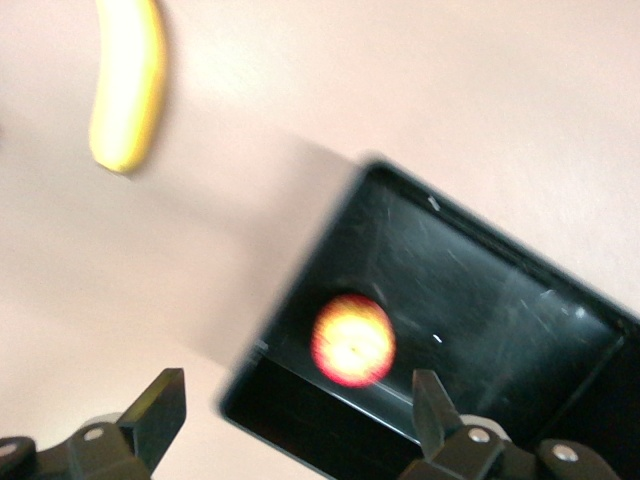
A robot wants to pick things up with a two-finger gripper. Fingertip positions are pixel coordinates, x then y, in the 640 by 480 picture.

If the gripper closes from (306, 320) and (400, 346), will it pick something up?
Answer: Yes

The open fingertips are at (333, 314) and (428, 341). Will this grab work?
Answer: No

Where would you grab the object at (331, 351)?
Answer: [[305, 333], [400, 337]]

